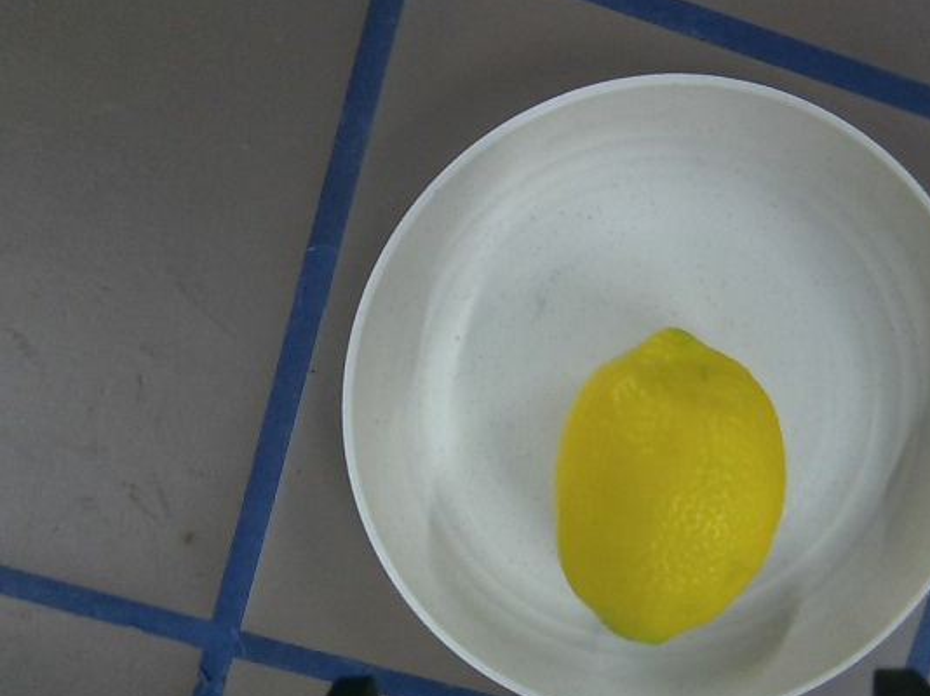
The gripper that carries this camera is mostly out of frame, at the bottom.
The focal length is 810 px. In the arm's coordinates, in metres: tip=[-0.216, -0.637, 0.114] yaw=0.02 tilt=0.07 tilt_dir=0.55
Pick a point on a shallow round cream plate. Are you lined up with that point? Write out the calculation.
Shallow round cream plate: at (453, 277)
Where the gripper would land: (591, 594)
Gap right in the picture ≈ -0.037 m
Gap up in the picture ≈ 0.090 m
Picture right, in the arm's axes = (cos(yaw), sin(yaw)) = (cos(0.02), sin(0.02)) = (1.000, 0.020)
Picture up, in the arm's axes = (-sin(yaw), cos(yaw)) = (-0.020, 1.000)
Move = gap right × picture right + gap up × picture up = -0.037 × (1.000, 0.020) + 0.090 × (-0.020, 1.000) = (-0.039, 0.089) m
New position = tip + move = (-0.216, -0.637) + (-0.039, 0.089) = (-0.255, -0.548) m
Length of the move = √((-0.039)² + 0.089²) = 0.097 m
Lined up (within 0.02 m)? 0.097 ≥ 0.02, so no
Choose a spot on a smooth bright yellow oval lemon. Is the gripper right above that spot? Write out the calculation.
Smooth bright yellow oval lemon: at (673, 486)
Where the gripper would land: (591, 594)
Gap right in the picture ≈ 0.021 m
Gap up in the picture ≈ 0.032 m
Picture right, in the arm's axes = (cos(yaw), sin(yaw)) = (cos(0.02), sin(0.02)) = (1.000, 0.020)
Picture up, in the arm's axes = (-sin(yaw), cos(yaw)) = (-0.020, 1.000)
Move = gap right × picture right + gap up × picture up = 0.021 × (1.000, 0.020) + 0.032 × (-0.020, 1.000) = (0.020, 0.032) m
New position = tip + move = (-0.216, -0.637) + (0.020, 0.032) = (-0.196, -0.605) m
Length of the move = √(0.020² + 0.032²) = 0.038 m
Lined up (within 0.02 m)? 0.038 ≥ 0.02, so no
